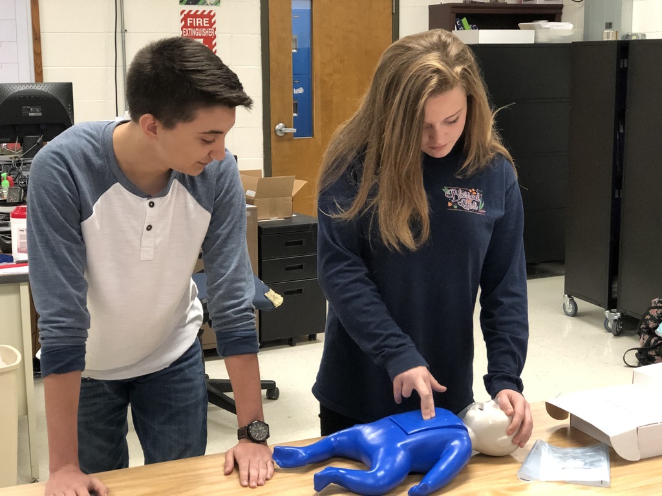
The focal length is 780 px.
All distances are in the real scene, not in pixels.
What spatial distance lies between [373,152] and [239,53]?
3.71 m

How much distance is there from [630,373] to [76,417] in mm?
2908

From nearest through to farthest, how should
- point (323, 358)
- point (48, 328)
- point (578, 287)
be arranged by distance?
point (48, 328)
point (323, 358)
point (578, 287)

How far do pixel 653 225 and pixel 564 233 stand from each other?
153cm

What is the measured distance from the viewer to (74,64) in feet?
14.8

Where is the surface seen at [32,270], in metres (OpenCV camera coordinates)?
(-0.48, 0.04, 1.25)

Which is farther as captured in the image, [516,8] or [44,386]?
[516,8]

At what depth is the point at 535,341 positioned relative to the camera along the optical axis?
161 inches

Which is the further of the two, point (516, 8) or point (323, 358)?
point (516, 8)

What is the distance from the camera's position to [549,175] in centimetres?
525

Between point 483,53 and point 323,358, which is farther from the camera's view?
point 483,53

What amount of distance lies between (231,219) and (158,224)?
0.13 metres

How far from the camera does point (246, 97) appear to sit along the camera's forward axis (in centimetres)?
126

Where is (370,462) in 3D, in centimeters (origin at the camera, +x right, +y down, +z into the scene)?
(6, 34, 125)

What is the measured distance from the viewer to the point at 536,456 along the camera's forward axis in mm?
1350

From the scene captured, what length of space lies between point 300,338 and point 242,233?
273 centimetres

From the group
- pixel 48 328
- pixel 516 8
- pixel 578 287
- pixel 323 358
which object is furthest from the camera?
pixel 516 8

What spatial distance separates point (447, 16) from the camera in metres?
5.23

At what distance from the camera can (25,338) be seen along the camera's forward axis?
260 centimetres

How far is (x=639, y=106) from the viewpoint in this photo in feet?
12.8

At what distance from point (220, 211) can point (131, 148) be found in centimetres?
20

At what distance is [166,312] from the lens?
1.44 meters

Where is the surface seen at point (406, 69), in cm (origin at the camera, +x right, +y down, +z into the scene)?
(13, -31, 133)
